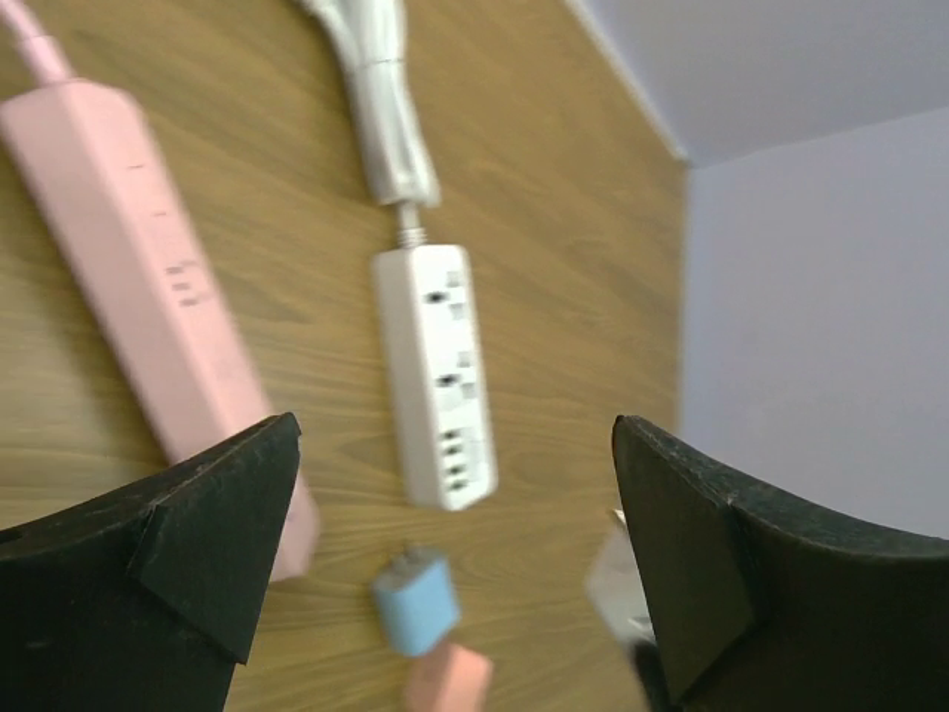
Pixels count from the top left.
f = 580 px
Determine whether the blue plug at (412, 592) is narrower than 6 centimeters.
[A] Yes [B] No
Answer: A
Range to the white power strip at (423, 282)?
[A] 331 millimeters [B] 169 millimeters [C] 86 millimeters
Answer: A
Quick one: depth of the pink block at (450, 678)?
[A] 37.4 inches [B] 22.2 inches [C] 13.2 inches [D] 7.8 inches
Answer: C
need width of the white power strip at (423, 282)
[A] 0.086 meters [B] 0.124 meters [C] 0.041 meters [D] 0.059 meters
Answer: D
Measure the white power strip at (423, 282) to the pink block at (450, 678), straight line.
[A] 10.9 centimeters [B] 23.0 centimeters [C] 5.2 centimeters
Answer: B
